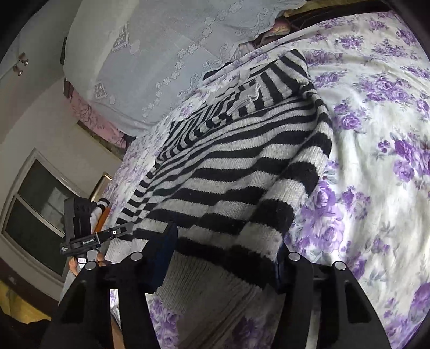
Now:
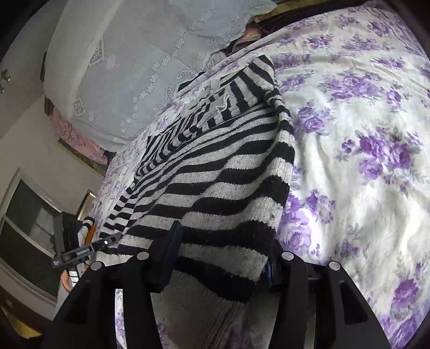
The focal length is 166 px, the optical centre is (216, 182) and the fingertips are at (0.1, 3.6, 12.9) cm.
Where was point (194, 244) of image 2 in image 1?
[226, 232]
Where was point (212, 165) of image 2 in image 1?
[245, 152]
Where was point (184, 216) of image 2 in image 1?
[216, 202]
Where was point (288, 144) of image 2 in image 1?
[328, 136]
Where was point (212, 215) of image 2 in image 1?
[248, 205]
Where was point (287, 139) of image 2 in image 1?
[326, 131]
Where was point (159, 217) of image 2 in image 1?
[184, 202]
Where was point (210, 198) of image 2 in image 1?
[246, 186]
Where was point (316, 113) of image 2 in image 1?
[353, 111]
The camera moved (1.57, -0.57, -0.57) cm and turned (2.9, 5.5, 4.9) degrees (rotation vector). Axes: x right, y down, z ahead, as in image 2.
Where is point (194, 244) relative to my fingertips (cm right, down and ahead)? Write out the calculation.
Same point in image 1: (226, 232)
Lens distortion: small
Without the rotation = (226, 232) rotated by (-2.9, -5.5, -4.9) degrees = (215, 241)
Shift in x = 215 - 194 = 21 px
Pixels from centre = 215 - 216 = -1 px
Depth = (focal length * move right - pixels from centre * move ahead) / shift = (166 * 1.57 - (-1) * (-0.57)) / 21 = (260.62 - 0.57) / 21 = 260.05 / 21 = 12.4 cm
Right of the camera ~ -1.7 cm
Down from the camera ~ 4.9 cm
From the fingertips = (right, down, depth) - fingertips = (-1.7, 4.9, 12.4) - (0.1, 3.6, 12.9) = (-1.8, 1.3, -0.5) cm
Would closing now pinch that exact spot? maybe
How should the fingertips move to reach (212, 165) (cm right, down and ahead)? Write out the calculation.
Same point in image 1: (245, 152)
Lens distortion: too large to triangulate
Depth by eye ~ 17.7 cm
Right of the camera = (x - centre x) * depth / focal length = (212 - 216) * 17.7 / 166 = -0.4 cm
Down from the camera = (y - centre y) * depth / focal length = (165 - 182) * 17.7 / 166 = -1.8 cm
From the fingertips = (right, down, depth) - fingertips = (-0.4, -1.8, 17.7) - (0.1, 3.6, 12.9) = (-0.5, -5.4, 4.8) cm
Would closing now pinch that exact spot? no
